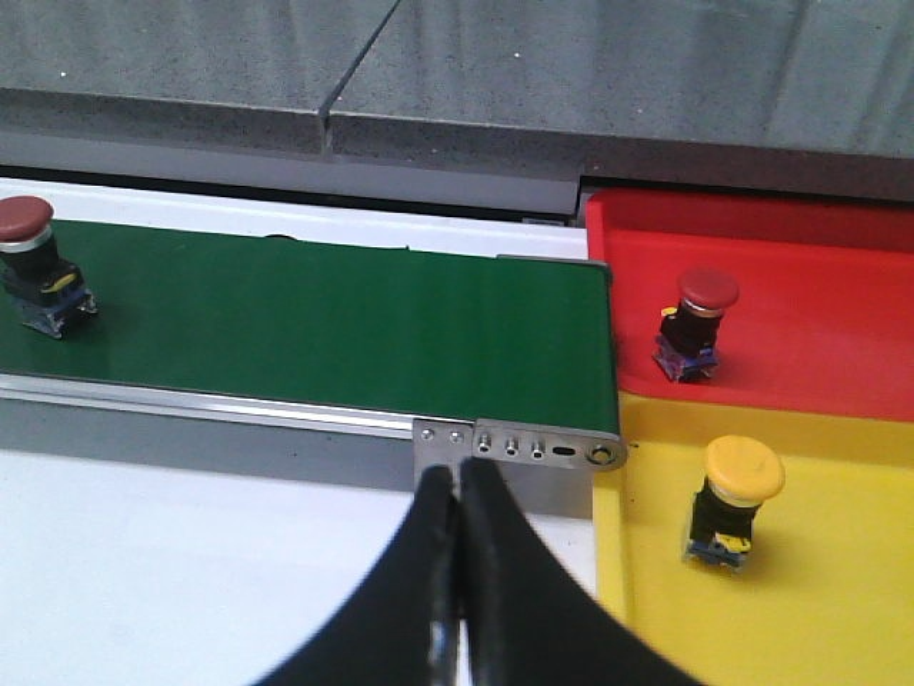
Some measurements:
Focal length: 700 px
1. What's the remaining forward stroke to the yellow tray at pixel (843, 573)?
~8.4 inches
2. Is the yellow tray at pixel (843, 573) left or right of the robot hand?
right
